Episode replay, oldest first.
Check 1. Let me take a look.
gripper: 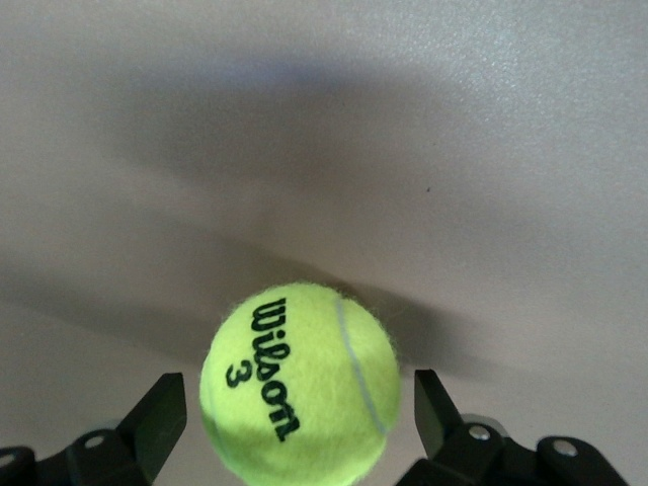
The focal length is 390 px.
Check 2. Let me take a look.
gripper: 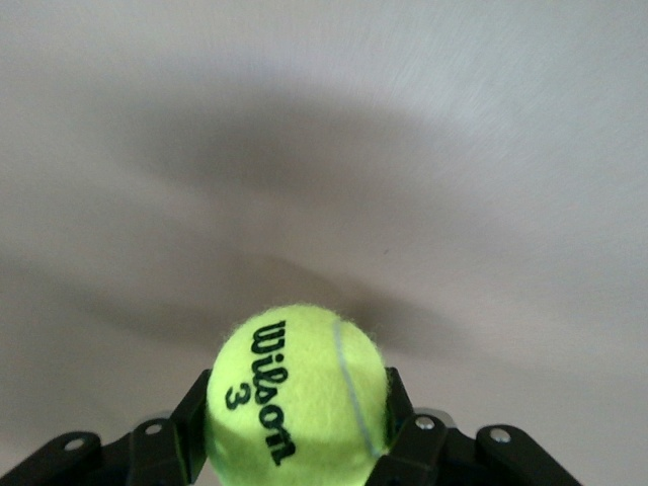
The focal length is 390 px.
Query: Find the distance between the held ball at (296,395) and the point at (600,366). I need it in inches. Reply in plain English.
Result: About 6.1 inches apart.
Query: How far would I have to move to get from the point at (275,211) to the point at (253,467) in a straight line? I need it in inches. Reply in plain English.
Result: Approximately 4.0 inches.
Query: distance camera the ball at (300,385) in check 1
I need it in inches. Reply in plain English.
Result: Approximately 4.2 inches.
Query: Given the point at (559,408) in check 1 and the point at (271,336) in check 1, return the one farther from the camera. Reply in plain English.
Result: The point at (559,408) in check 1 is the farther one.
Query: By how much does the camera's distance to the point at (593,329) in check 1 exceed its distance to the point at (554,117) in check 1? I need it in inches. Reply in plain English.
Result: Depth difference is 1.0 inches.
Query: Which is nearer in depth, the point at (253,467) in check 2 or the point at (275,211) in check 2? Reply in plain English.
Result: The point at (253,467) in check 2, it seems.
